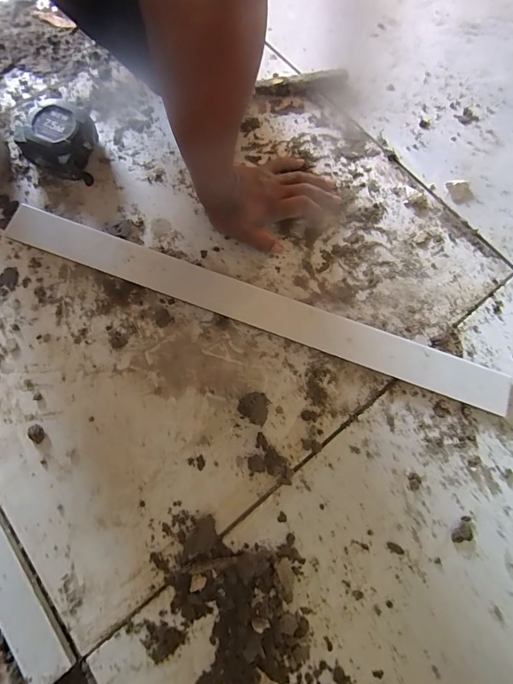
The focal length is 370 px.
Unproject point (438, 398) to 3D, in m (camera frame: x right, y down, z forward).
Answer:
(0.198, 0.059, 0.408)

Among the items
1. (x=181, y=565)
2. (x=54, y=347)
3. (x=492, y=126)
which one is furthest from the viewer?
(x=492, y=126)

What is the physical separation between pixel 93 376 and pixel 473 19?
0.794 meters

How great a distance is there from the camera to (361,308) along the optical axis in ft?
1.410

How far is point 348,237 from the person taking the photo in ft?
1.480

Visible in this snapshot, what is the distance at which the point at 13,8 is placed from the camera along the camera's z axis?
0.532 meters

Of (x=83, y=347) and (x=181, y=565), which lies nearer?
(x=181, y=565)

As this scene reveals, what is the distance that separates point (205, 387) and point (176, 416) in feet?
0.139

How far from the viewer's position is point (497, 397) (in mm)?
401

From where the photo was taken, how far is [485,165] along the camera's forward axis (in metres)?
0.483

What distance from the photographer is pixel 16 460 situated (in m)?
0.390

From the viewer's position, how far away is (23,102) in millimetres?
493

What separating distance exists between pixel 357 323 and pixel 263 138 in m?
0.290

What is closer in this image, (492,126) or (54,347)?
(54,347)

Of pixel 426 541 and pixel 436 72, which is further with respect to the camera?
pixel 436 72

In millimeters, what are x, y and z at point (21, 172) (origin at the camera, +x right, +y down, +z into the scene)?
(-314, -228, 466)

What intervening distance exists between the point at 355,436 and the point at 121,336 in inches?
11.03

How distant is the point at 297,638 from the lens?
1.171 ft

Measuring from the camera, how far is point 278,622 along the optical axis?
35.7 cm

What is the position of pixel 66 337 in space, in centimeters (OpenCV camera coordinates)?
(-21.7, -0.7, 41.7)

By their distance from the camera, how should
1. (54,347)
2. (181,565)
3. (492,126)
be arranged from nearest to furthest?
(181,565) → (54,347) → (492,126)

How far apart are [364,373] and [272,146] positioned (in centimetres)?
32.7
